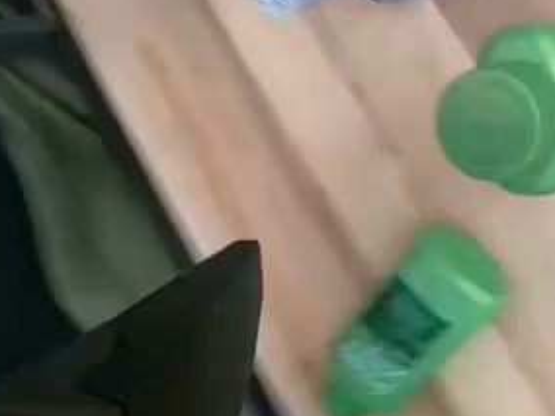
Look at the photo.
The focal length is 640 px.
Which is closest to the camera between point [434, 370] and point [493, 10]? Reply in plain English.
Point [434, 370] and point [493, 10] differ in depth, and the closer of them is point [493, 10].
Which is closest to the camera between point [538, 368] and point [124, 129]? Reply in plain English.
Point [538, 368] and point [124, 129] differ in depth, and the closer of them is point [538, 368].
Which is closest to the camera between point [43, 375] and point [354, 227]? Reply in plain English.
Point [43, 375] and point [354, 227] differ in depth, and the closer of them is point [43, 375].
